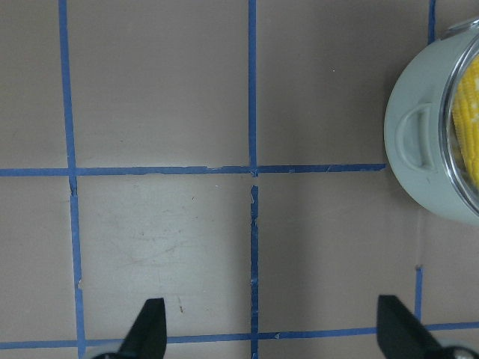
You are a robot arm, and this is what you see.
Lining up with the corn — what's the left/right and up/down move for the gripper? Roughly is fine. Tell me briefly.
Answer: That's 0.24 m to the right and 0.12 m up.
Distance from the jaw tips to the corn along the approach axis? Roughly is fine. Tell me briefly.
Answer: About 0.25 m along the axis.
